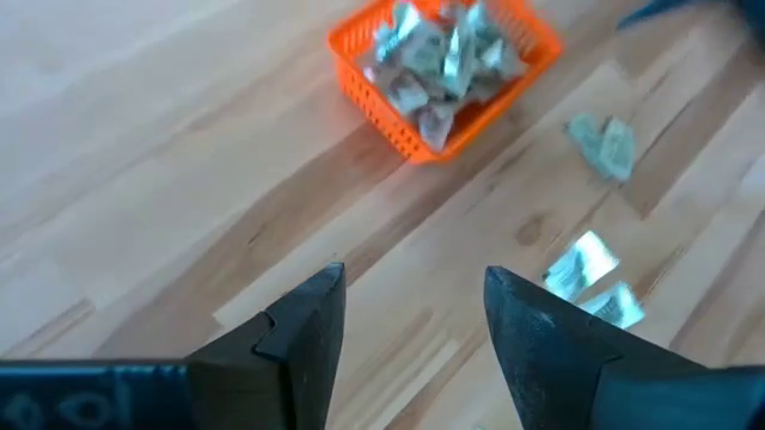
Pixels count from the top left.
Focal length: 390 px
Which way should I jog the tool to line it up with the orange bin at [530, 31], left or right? right
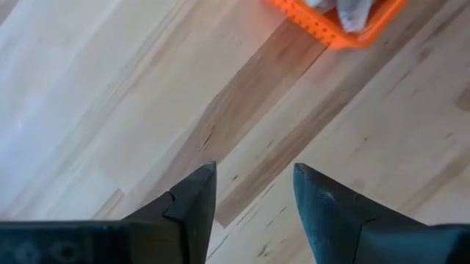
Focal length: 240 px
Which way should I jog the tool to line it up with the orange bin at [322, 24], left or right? right
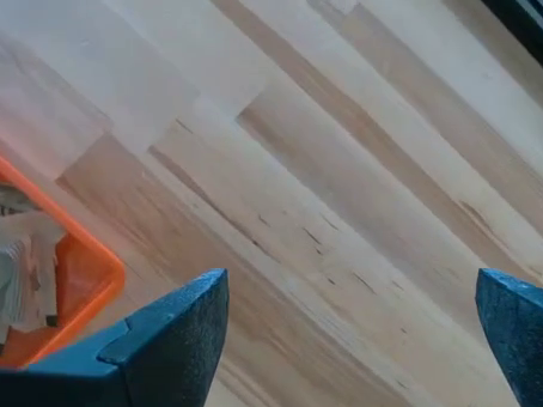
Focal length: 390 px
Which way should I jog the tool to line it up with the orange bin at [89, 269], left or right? left
